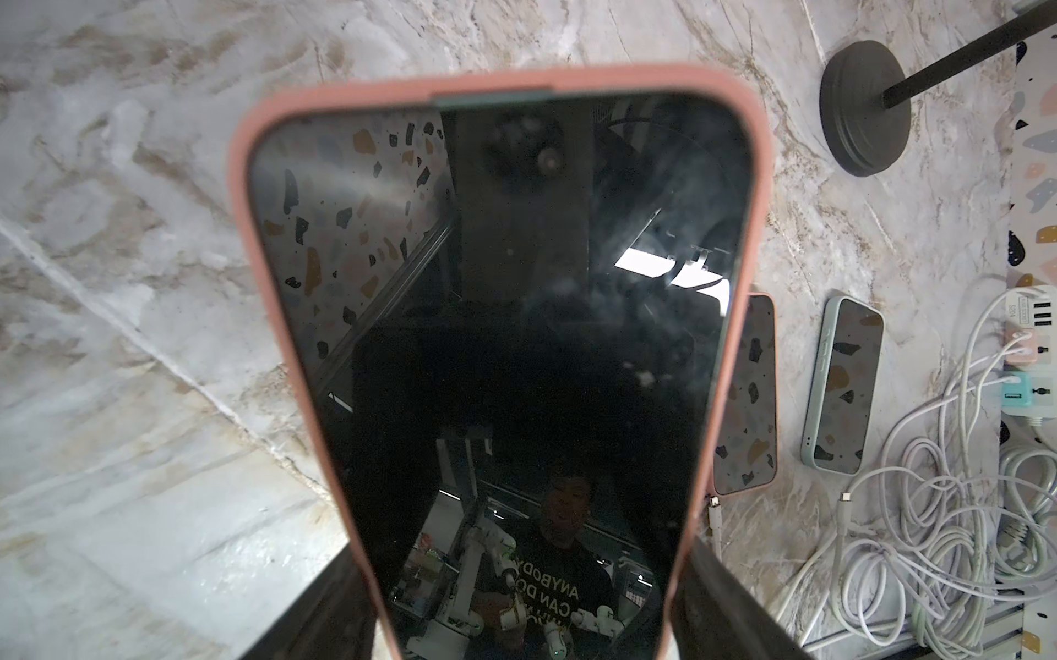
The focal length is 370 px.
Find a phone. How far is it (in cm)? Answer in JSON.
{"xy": [853, 324], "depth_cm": 33.9}
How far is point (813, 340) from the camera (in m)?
0.34
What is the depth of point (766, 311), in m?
0.30
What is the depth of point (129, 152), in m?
0.17
